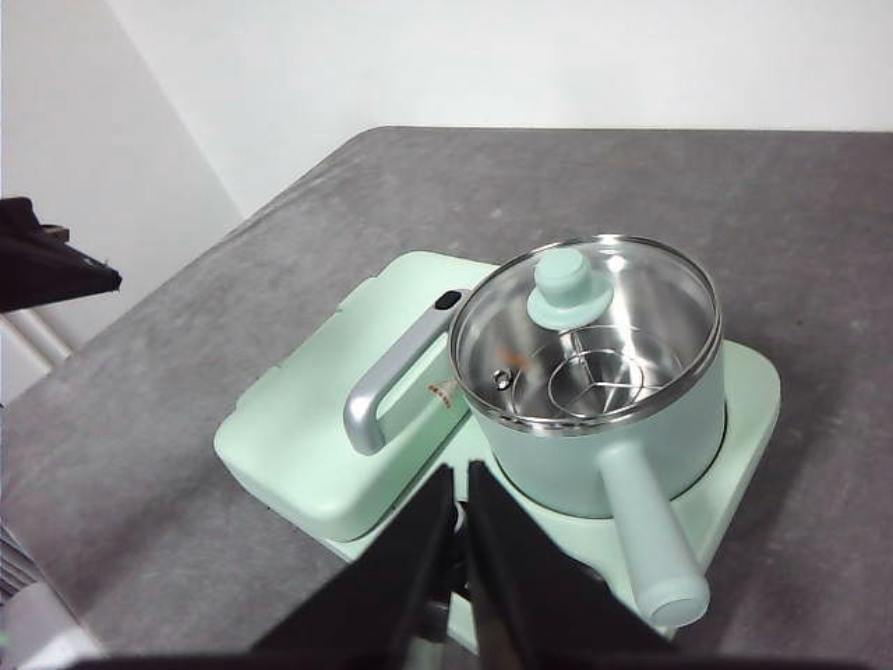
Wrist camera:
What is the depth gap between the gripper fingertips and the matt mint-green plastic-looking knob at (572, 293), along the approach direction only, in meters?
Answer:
0.217
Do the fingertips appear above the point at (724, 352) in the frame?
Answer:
no
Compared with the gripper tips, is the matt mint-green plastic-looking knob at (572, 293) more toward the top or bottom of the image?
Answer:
top
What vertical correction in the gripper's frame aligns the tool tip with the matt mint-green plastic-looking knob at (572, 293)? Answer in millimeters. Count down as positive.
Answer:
30
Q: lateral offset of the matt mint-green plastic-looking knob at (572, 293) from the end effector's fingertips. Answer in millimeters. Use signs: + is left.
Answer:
-61
